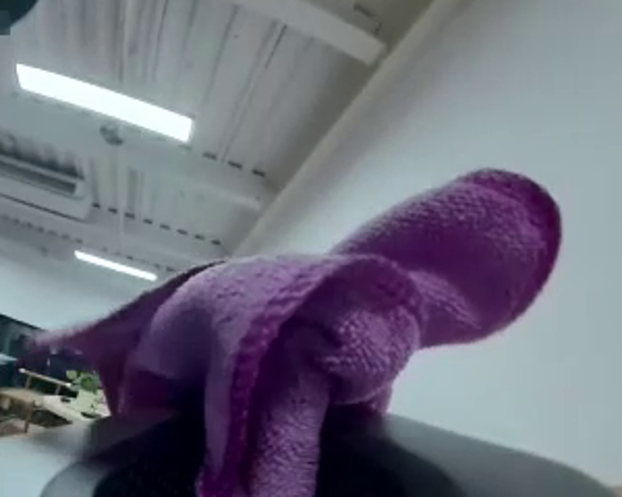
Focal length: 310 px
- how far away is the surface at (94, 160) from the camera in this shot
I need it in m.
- roughly 2.55 m
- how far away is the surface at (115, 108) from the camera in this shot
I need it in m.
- roughly 1.42 m
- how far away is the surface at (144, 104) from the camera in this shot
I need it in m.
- roughly 1.41 m
